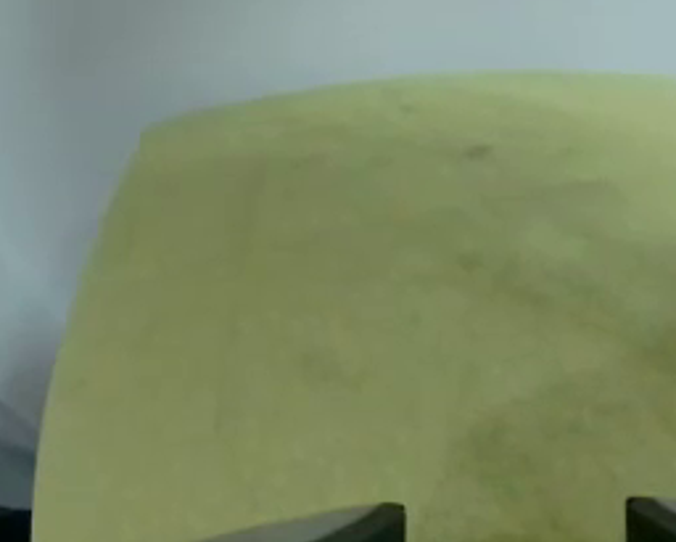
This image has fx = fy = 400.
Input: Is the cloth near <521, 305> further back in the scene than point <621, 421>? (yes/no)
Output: Yes
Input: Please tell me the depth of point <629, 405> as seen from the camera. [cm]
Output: 11.3 centimetres
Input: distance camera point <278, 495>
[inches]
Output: 5.0 inches
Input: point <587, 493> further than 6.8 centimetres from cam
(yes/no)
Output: Yes
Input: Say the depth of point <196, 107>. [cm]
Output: 53.1 centimetres
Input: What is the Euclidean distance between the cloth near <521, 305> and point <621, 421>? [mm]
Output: 69 millimetres
